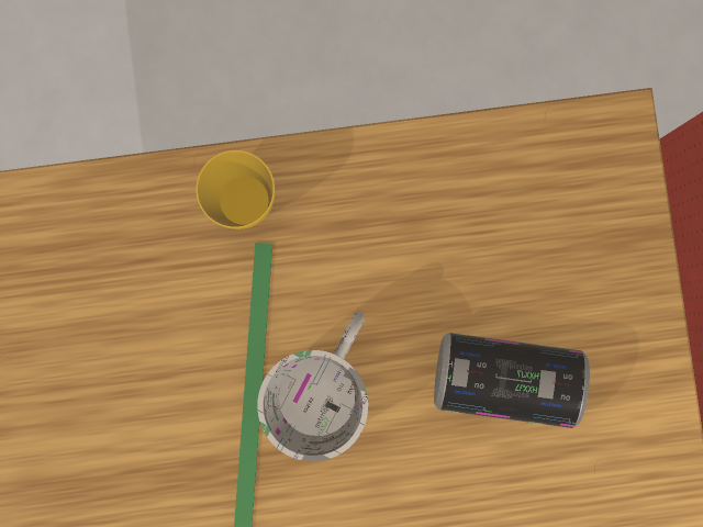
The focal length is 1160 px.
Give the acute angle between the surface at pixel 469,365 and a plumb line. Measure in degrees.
About 75 degrees.

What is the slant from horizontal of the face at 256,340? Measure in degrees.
About 0 degrees.

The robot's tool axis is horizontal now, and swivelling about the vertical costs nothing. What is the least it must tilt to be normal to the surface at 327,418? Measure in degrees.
About 90 degrees.

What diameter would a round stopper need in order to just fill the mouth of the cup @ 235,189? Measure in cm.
About 6.1 cm.

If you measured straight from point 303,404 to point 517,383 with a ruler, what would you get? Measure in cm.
About 19.0 cm.

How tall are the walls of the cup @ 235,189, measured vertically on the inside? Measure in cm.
About 7.9 cm.

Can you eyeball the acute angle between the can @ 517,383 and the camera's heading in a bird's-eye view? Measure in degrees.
About 83 degrees.

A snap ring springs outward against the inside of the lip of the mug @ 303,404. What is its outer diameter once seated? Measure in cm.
About 7.8 cm.

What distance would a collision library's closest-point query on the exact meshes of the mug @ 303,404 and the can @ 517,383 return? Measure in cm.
About 5.9 cm.

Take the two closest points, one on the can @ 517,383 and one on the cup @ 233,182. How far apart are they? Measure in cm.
About 18.1 cm.

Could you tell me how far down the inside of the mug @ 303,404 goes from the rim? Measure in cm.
About 11.2 cm.

